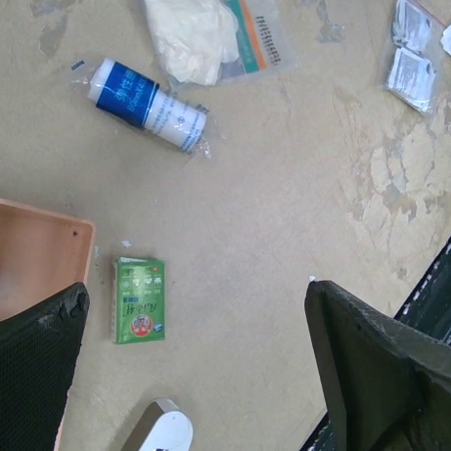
Report the distance the small green box at pixel (140, 298) lies ahead of the fingertips along the gripper's heading. Measure in millimetres.
Answer:
73mm or so.
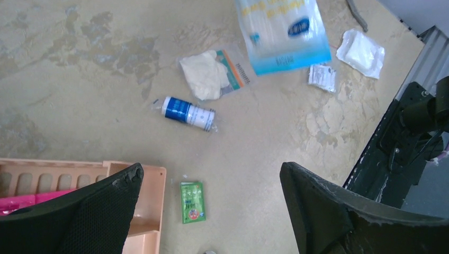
Report the distance the white bottle at pixel (188, 112) lies ahead of the fingertips along the gripper's heading. Measure in millimetres.
Answer:
175mm or so.
